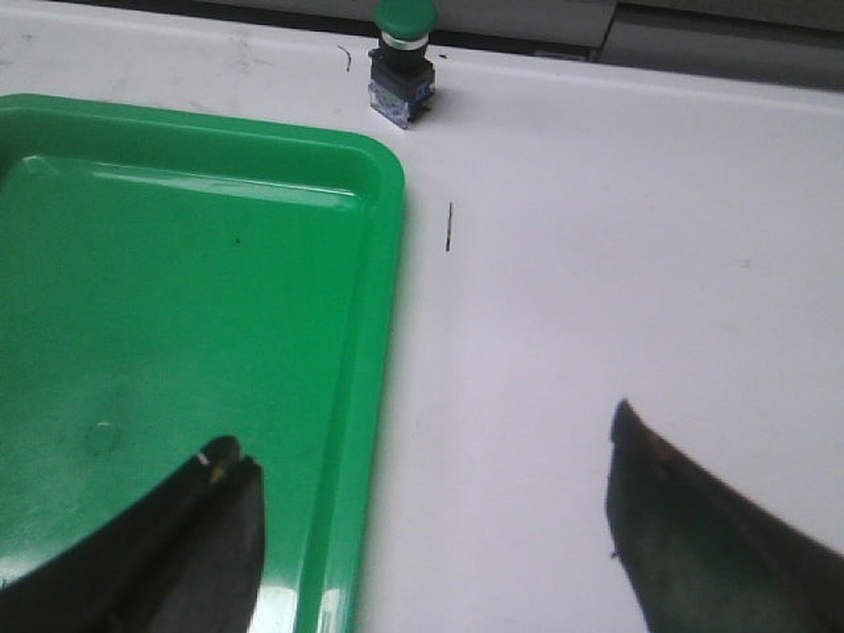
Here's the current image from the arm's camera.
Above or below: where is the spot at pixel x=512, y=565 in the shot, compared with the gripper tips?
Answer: below
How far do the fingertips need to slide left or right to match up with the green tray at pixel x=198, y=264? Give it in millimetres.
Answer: 130 millimetres to the left
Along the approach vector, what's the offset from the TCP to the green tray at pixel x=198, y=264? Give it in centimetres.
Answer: roughly 25.5 centimetres
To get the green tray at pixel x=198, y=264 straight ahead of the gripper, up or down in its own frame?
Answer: down
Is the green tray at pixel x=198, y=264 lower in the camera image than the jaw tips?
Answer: no
